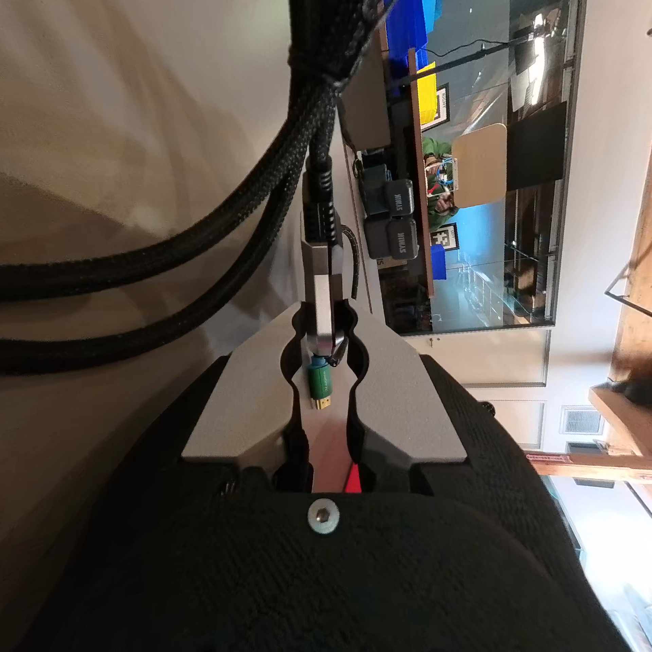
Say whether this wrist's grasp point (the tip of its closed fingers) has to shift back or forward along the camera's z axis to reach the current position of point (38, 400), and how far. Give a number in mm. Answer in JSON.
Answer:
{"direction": "back", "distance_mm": 89}

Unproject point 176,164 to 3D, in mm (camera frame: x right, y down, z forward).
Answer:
(-59, -64, 108)

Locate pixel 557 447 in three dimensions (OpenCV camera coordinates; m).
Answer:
(3.631, 1.908, 4.298)

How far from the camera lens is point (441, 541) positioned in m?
0.047

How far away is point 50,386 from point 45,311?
18 millimetres

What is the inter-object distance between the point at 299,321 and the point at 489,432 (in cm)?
7.8

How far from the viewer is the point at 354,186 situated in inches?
17.82

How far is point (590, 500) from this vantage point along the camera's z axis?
3.775 meters

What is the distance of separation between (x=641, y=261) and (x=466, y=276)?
1723 millimetres

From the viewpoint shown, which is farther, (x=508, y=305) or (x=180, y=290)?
(x=508, y=305)

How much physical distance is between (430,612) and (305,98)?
0.110 m

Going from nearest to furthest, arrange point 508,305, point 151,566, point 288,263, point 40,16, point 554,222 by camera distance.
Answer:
point 151,566 < point 40,16 < point 288,263 < point 554,222 < point 508,305

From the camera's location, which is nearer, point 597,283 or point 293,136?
point 293,136

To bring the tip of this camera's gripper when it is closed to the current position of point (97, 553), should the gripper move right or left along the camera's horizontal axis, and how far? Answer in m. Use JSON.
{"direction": "left", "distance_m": 0.040}

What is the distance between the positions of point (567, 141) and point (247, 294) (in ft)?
13.760

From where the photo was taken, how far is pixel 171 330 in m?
0.088

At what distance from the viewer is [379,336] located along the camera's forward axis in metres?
0.105

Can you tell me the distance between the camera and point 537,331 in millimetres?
3736

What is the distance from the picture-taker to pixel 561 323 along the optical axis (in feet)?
11.747

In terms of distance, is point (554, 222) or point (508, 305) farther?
point (508, 305)

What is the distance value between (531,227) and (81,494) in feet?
14.021

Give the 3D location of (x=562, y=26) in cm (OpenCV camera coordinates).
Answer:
(226.6, -286.7, 261.7)

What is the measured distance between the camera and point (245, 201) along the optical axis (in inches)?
3.07

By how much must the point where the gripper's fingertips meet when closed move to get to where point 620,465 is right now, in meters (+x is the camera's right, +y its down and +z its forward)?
(2.986, 1.428, 2.616)

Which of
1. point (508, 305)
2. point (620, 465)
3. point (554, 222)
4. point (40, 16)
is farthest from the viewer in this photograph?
point (508, 305)

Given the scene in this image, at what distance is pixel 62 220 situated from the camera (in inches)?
2.81

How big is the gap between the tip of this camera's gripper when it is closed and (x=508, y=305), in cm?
434.3
